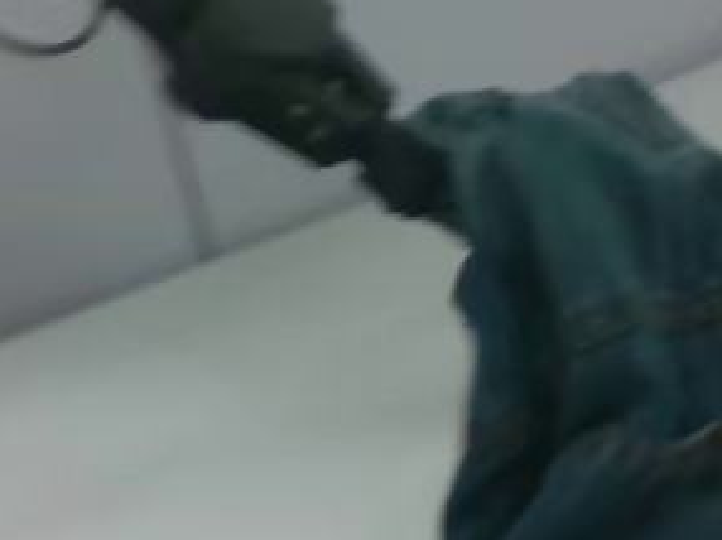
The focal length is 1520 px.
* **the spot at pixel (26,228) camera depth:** 84.3 centimetres
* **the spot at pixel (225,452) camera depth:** 62.8 centimetres
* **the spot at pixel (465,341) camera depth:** 67.6 centimetres
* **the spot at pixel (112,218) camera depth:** 85.9 centimetres
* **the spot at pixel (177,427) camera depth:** 66.7 centimetres
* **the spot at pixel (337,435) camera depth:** 61.9 centimetres
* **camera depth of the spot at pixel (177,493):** 60.6 centimetres
